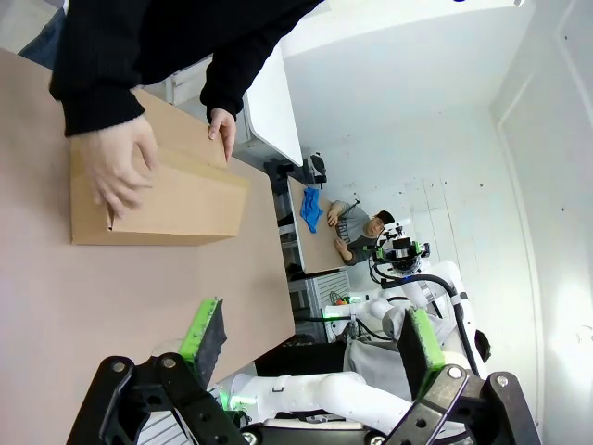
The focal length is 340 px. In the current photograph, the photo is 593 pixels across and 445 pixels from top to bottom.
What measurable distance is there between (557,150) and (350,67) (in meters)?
1.62

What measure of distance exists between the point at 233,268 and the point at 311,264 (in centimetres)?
111.3

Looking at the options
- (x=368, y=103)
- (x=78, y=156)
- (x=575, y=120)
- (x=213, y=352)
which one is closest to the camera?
(x=213, y=352)

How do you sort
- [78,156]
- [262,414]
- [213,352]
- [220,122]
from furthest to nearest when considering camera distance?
[262,414], [220,122], [78,156], [213,352]

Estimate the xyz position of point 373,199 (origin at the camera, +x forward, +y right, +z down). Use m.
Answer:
(3.174, 0.743, -0.267)

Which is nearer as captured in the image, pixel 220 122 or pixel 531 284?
pixel 220 122

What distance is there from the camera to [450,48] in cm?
192.8

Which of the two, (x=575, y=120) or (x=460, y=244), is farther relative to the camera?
(x=460, y=244)

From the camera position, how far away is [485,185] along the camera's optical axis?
110.25 inches

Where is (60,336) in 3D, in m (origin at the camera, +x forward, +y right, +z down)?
(0.377, -0.334, 0.155)

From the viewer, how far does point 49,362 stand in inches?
13.63

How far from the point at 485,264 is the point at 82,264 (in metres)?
3.17

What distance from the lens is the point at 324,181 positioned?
305.5 cm

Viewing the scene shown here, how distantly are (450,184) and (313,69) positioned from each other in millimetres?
1707

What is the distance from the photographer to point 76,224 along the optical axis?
0.43m

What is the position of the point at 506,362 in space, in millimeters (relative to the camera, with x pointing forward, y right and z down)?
(2686, 2073, 1337)

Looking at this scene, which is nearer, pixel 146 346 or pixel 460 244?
pixel 146 346

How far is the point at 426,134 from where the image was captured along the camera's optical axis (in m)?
2.99

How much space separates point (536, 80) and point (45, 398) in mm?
2897

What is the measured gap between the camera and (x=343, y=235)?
8.388 feet

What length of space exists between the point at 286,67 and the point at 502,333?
9.814 ft

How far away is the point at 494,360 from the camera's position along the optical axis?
2.73 m

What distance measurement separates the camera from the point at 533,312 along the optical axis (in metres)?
2.61
